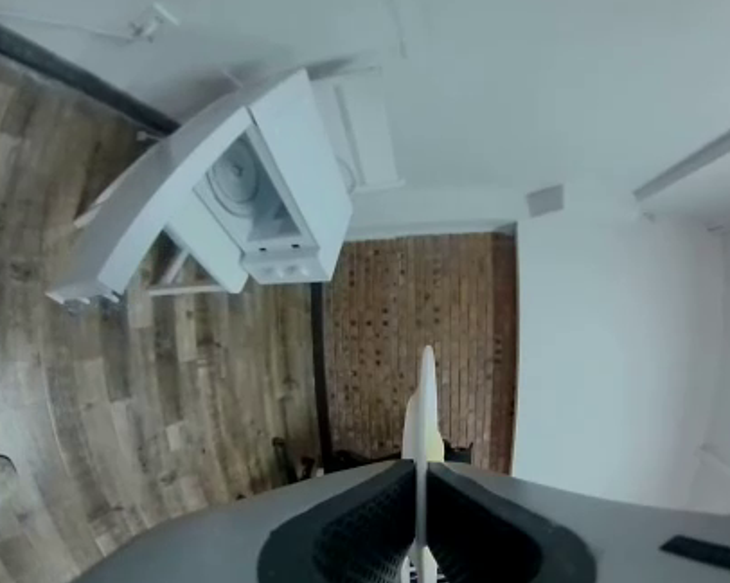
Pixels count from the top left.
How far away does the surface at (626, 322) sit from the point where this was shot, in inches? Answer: The depth is 47.5 inches.
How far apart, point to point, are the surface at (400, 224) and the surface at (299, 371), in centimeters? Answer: It comes to 117.2 centimeters.
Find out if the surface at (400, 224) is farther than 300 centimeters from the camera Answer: No.
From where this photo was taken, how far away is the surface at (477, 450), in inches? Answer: I'd estimate 61.4 inches.
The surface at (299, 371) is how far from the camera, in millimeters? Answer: It's about 1791 millimeters away.
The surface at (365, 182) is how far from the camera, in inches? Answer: Looks like 34.7 inches.
